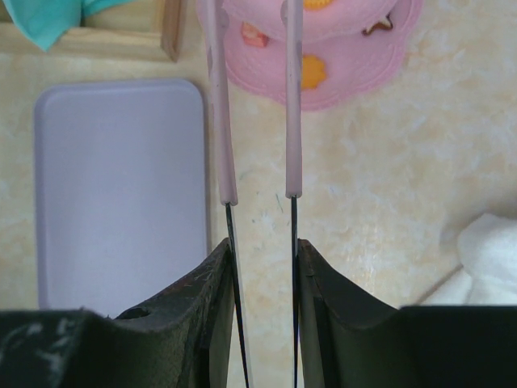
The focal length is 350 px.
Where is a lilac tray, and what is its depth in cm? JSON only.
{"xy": [121, 137], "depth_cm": 44.3}
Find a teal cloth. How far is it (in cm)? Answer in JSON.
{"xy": [44, 18], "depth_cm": 39.4}
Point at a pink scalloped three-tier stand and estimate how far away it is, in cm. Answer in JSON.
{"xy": [368, 64], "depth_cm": 41.8}
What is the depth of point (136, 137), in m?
0.44
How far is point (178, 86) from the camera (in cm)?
43.6
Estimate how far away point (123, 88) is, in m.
0.44
